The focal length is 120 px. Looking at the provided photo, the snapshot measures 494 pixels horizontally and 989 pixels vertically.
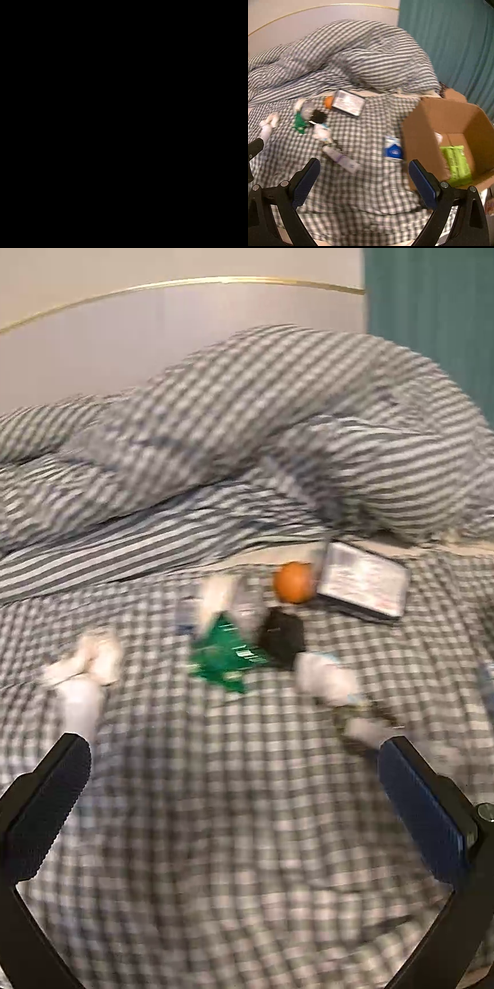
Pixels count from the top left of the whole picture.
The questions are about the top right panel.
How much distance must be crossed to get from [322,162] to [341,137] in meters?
0.100

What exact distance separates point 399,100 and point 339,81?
11.81 inches

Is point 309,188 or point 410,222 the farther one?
point 410,222

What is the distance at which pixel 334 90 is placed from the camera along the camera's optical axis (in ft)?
1.816

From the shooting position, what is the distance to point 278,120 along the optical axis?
0.361m

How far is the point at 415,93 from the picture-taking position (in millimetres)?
562

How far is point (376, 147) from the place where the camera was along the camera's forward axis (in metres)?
0.348

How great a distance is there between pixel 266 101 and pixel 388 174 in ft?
2.236

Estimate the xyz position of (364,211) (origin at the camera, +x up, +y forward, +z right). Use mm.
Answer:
(-200, 210, -13)

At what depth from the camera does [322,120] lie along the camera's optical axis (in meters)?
0.387

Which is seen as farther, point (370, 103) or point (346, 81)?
point (346, 81)

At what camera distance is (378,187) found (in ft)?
0.882

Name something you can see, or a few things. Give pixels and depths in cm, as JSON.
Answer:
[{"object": "lime-green packet", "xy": [457, 166], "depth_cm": 26.0}, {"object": "blue-and-white small carton", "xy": [392, 149], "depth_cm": 32.3}, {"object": "grey-and-white checked bedsheet", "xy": [365, 189], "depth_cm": 25.9}, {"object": "open brown cardboard box", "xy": [422, 132], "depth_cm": 25.0}]

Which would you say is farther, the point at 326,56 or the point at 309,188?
the point at 326,56

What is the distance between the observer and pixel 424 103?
0.307 meters

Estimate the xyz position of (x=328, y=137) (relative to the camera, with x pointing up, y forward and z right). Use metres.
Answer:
(-0.043, 0.327, -0.124)

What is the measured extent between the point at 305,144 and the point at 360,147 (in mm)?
181

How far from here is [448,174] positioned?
150 millimetres
